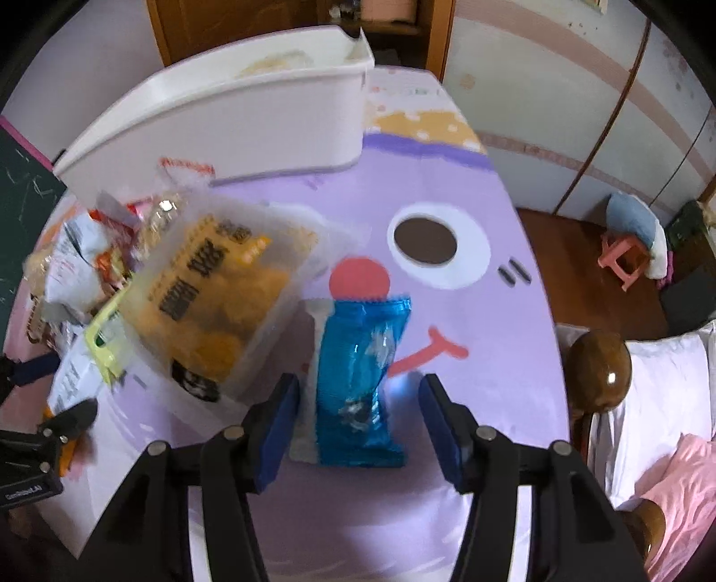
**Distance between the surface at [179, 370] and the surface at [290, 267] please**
6.1 centimeters

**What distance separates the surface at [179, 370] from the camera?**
8.6 centimeters

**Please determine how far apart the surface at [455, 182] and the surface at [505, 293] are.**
9.7 centimeters

